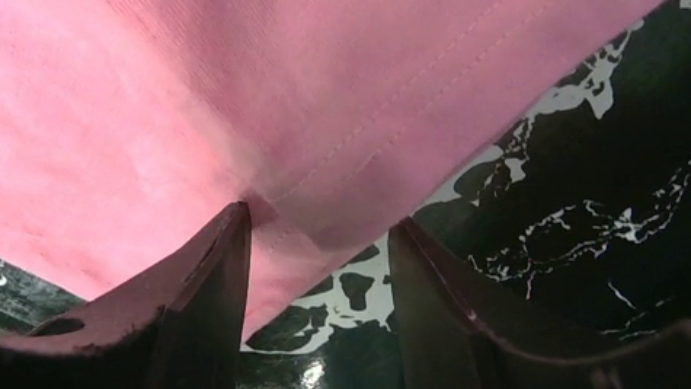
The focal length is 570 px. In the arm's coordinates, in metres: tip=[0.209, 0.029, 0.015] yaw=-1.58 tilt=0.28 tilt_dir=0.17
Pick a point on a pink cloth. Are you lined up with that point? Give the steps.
Pink cloth: pixel (138, 12)
Going straight down, the gripper lands at: (314, 224)
Error right in the image ~ -0.031 m
Error up in the image ~ 0.063 m
Image right, in the arm's axes = (cos(yaw), sin(yaw)) = (cos(-1.58), sin(-1.58)) = (-0.009, -1.000)
Image up, in the arm's axes = (-sin(yaw), cos(yaw)) = (1.000, -0.009)
Move = error right * image right + error up * image up = -0.031 * (-0.009, -1.000) + 0.063 * (1.000, -0.009) = (0.063, 0.030) m
New position = tip + move = (0.209, 0.029) + (0.063, 0.030) = (0.272, 0.059) m
Distance to move = sqrt(0.063**2 + 0.030**2) = 0.070 m
Lined up (within 0.02 m)? 0.070 >= 0.02, so no
